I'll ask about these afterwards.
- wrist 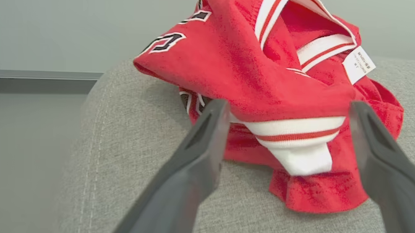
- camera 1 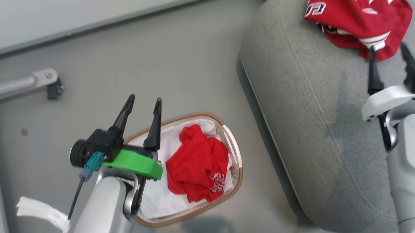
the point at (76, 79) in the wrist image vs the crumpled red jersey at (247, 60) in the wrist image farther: The point at (76, 79) in the wrist image
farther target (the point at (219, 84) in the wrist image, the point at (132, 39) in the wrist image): The point at (132, 39) in the wrist image
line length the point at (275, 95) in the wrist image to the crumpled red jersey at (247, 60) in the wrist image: 3 centimeters
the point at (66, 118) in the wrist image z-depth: 66 centimeters
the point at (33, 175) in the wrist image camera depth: 58 centimeters
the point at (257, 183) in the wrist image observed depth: 21 centimeters
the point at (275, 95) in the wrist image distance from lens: 16 centimeters
